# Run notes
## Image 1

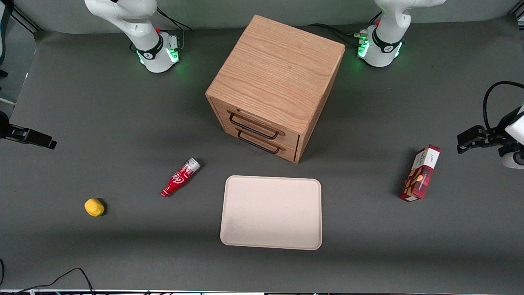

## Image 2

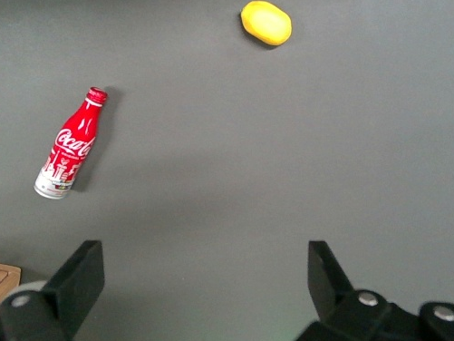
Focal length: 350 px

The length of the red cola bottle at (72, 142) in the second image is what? 195 millimetres
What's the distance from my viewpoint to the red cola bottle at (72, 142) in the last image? 538 millimetres
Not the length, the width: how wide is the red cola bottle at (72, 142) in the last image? 54 millimetres
